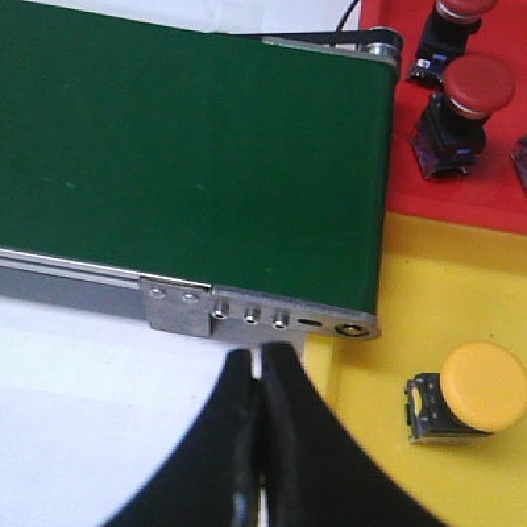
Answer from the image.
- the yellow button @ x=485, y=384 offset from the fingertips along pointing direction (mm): 138
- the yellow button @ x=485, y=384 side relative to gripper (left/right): right
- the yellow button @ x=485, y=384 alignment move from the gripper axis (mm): right by 94; down by 91
